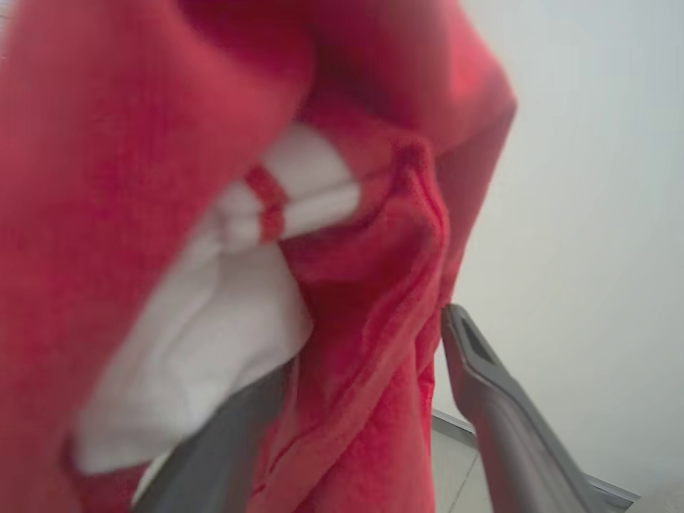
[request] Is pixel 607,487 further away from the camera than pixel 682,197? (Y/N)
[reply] Y
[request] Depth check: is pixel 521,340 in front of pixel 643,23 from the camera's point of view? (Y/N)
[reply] N
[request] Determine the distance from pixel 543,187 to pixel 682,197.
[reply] around 7.7 inches
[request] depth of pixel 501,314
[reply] around 26.3 inches
